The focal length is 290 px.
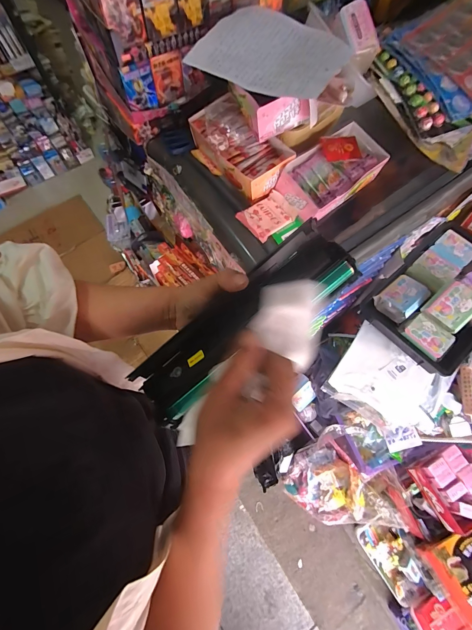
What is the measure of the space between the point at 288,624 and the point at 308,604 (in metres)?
0.097

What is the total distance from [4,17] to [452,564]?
2.616 m

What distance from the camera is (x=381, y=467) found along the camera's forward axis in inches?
38.11

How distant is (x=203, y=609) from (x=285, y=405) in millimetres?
177

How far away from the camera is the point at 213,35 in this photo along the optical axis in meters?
0.597

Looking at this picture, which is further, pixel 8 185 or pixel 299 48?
pixel 8 185

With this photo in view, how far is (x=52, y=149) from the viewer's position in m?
1.650

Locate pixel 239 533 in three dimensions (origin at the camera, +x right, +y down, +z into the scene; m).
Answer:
(0.015, 0.870, 1.165)

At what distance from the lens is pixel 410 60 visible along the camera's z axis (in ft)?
2.426

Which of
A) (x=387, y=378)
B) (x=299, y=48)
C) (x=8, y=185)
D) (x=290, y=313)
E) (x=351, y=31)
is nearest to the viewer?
(x=290, y=313)

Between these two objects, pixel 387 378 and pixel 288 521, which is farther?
pixel 288 521

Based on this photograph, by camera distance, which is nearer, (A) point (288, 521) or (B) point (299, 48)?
(B) point (299, 48)

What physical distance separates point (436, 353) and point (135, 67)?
38.48 inches

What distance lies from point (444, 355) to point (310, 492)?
2.240 ft

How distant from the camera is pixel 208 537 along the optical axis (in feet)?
0.754

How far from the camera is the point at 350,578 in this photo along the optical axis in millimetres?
1109

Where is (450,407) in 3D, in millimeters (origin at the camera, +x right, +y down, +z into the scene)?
(688, 298, 940)

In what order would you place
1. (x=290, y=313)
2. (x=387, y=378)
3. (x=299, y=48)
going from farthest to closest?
(x=387, y=378) → (x=299, y=48) → (x=290, y=313)

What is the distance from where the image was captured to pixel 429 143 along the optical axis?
0.732 m

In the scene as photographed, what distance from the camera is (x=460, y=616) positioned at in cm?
91.0

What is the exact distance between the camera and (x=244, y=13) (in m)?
0.621

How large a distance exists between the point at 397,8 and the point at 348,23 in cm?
53.3

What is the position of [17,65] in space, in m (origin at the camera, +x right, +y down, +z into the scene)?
(-1.031, -1.176, 1.380)
